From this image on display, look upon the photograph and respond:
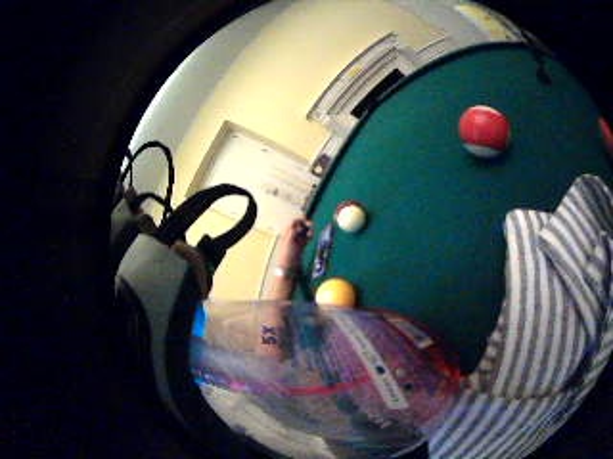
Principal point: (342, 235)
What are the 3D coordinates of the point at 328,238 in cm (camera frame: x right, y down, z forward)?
(-3.5, 0.9, 35.7)

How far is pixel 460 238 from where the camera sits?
110mm

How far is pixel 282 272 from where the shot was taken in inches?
14.42

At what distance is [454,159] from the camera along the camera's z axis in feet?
0.442

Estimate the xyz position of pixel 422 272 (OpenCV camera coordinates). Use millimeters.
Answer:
(81, 39, 133)

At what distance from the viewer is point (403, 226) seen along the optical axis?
17.9 cm

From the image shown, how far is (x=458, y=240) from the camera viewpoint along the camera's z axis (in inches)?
4.38

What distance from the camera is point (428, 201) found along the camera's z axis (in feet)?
0.515

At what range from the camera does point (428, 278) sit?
0.125 m

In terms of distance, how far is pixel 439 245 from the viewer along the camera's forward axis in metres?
0.127

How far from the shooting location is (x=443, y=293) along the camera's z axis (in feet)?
0.346
